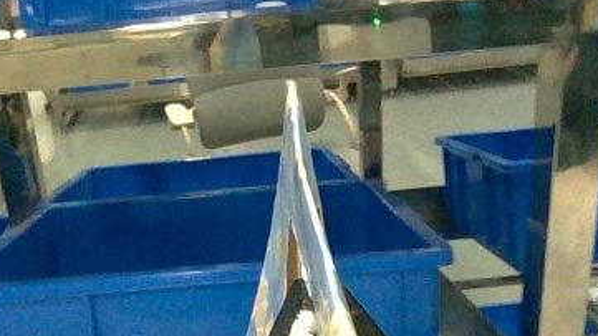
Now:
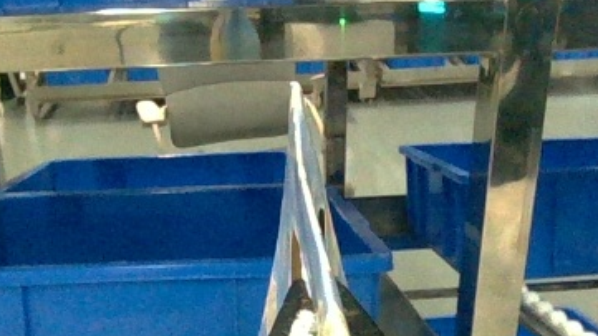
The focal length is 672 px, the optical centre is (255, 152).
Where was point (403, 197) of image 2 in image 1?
[441, 189]
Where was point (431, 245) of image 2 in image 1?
[473, 235]
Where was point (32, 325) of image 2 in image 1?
[100, 332]
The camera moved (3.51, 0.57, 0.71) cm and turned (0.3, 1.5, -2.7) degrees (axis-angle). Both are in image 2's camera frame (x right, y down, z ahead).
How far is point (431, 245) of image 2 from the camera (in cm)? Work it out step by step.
Same point in image 1: (473, 235)
Lens distortion: small
Without the rotation = (473, 235) rotated by (-0.3, -1.5, 2.7) degrees = (450, 248)
Shift in x = 450 - 431 = 19 px
Pixels from centre = 450 - 255 = 195 px
Depth = (focal length * move right - pixels from centre * move ahead) / shift = (672 * 3.51 - 195 * 0.71) / 19 = (2358.72 - 138.45) / 19 = 2220.27 / 19 = 116.9 cm
